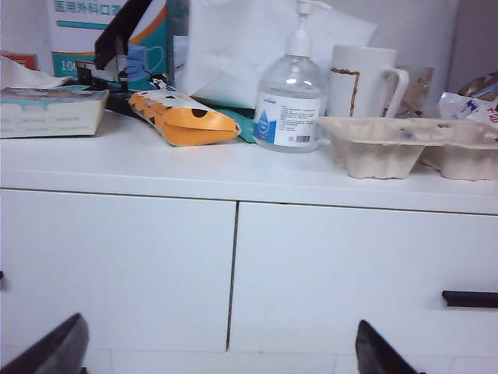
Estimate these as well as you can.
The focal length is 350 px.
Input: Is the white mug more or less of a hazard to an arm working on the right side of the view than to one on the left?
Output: more
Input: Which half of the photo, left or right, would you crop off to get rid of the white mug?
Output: right
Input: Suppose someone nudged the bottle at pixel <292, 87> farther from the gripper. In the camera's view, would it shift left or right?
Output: right
